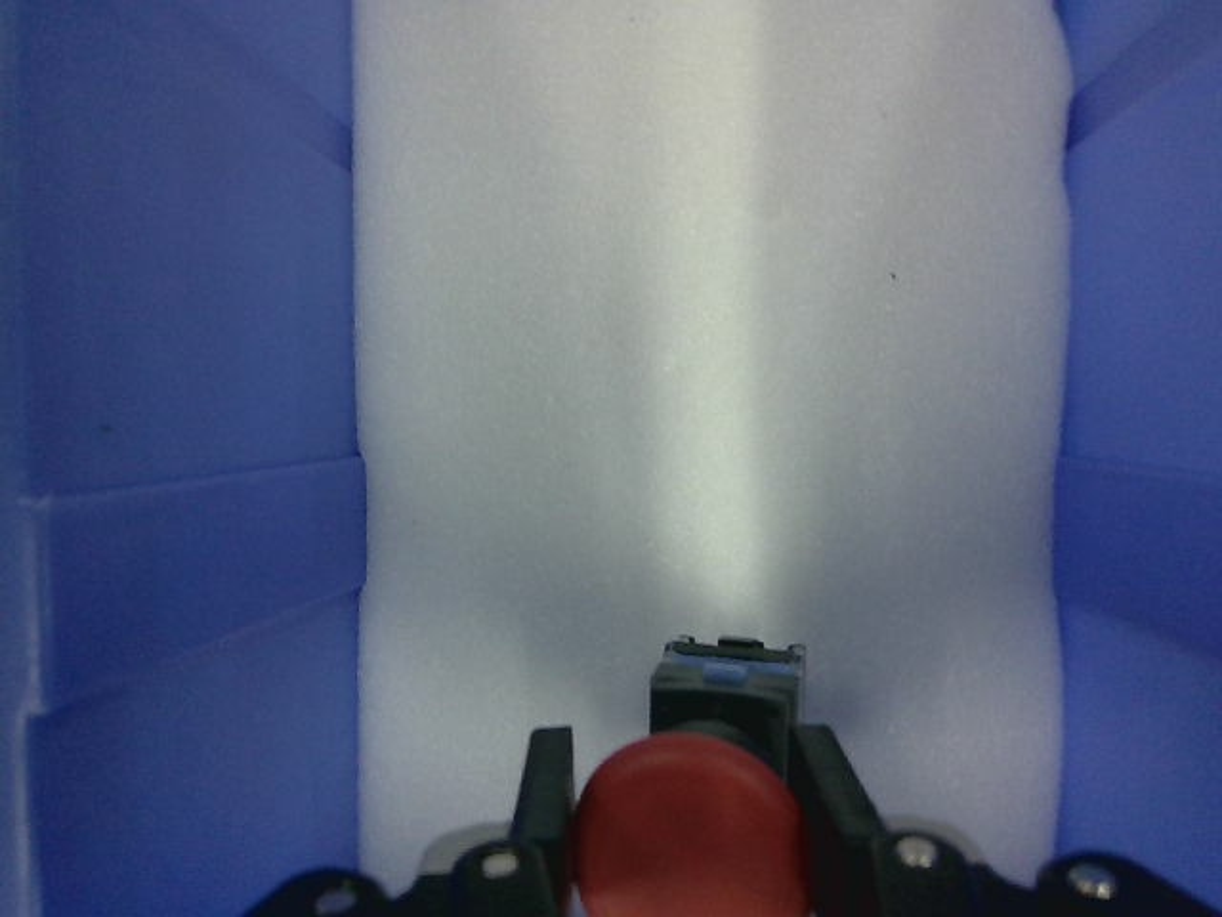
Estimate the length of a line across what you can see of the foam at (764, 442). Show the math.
Physical size ≈ 16.9 cm
Edges: (361, 442), (1054, 442)
Size in pixels = 1054 - 361 = 693 px
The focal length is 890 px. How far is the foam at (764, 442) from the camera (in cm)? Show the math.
Depth = focal length × physical size / size in pixels = 890 × 16.9 / 693 = 21.7 cm
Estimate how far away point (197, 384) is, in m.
0.16
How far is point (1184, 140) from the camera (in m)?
0.16
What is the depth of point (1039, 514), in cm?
21.0
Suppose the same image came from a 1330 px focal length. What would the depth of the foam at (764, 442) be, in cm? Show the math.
Depth = focal length × physical size / size in pixels = 1330 × 16.9 / 693 = 32.4 cm
